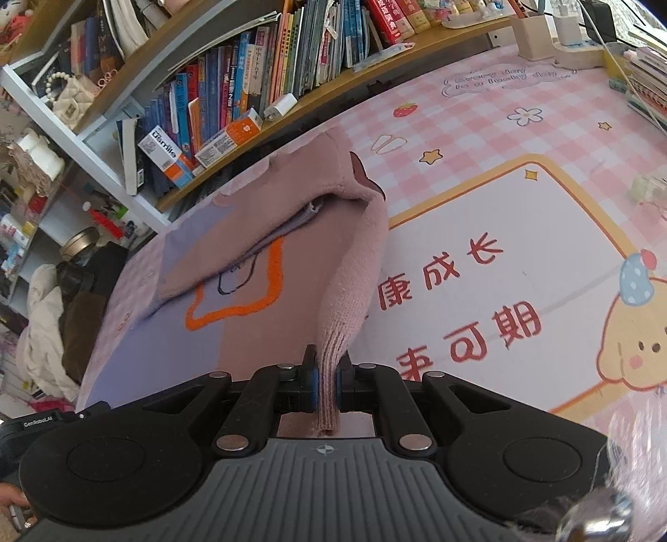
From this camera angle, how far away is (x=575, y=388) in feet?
0.40

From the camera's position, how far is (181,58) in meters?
0.59

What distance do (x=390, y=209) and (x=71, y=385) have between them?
78.5cm

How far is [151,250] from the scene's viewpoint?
0.64 metres

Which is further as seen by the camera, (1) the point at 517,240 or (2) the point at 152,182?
(2) the point at 152,182

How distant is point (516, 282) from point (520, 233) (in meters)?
0.04

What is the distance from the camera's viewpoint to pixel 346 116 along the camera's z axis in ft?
1.54

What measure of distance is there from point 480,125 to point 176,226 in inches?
23.39

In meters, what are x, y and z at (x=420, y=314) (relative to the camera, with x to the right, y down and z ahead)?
(0.068, 0.026, 0.208)

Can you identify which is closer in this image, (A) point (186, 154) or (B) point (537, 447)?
(B) point (537, 447)

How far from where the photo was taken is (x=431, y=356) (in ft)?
0.61

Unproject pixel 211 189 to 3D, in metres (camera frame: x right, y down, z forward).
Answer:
(-0.266, -0.210, 0.691)

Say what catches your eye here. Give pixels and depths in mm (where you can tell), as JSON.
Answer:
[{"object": "white panel", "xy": [521, 259], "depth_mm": 184}, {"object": "sweater", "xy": [250, 267]}]

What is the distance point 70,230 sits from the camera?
30.53 inches

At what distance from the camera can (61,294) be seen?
0.65 m

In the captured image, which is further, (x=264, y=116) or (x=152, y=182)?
(x=152, y=182)

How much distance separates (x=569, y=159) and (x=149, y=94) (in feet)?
3.05

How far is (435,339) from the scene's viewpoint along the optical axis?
7.53 inches
